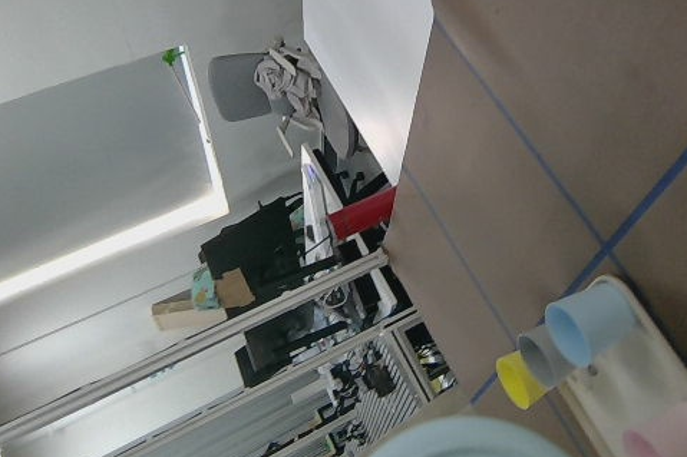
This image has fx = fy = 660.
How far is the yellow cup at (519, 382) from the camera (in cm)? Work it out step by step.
Physical size ~ 7.4 cm
Endpoints: (501, 358), (534, 401)
Size in pixels = sqrt((534 - 501)**2 + (401 - 358)**2) = 54 px
Depth = focal length * physical size / size in pixels = 660 * 7.4 / 54 = 90.4 cm
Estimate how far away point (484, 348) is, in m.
1.26
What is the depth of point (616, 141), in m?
0.69
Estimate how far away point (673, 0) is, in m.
0.56
